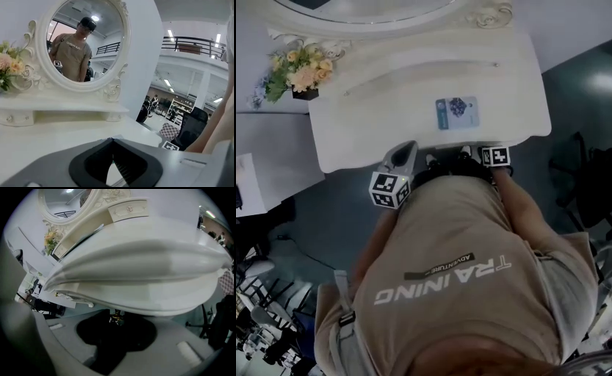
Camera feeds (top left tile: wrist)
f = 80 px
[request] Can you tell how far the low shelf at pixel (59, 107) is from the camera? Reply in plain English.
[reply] I'd say 263 millimetres.
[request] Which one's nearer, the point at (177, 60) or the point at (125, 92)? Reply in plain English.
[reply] The point at (125, 92) sits closer.
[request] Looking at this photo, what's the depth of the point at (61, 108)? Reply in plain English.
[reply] The camera is 265 millimetres from the point at (61, 108).
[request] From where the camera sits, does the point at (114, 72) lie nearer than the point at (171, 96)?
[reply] yes
